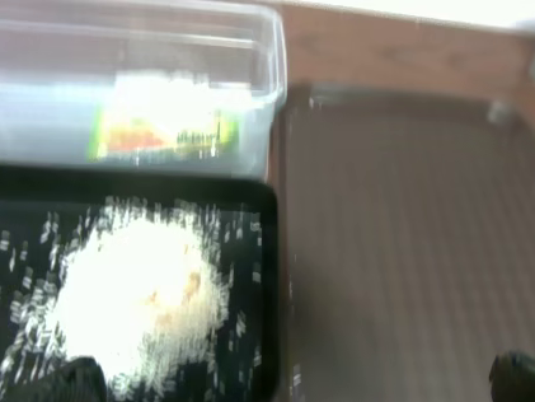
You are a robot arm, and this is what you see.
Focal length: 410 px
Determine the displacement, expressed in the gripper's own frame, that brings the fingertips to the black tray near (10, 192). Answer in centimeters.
Go 23.7 cm left, 5.0 cm down and 24.8 cm forward.
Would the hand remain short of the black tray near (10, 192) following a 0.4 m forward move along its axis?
No.
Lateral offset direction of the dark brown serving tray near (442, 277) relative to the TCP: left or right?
I'm going with right.
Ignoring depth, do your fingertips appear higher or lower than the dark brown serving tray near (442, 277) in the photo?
The fingertips are lower in the photo.
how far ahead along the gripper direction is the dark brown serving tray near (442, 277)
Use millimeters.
235 mm ahead.
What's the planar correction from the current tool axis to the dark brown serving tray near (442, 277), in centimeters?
You'd move 12.9 cm right and 12.4 cm down.
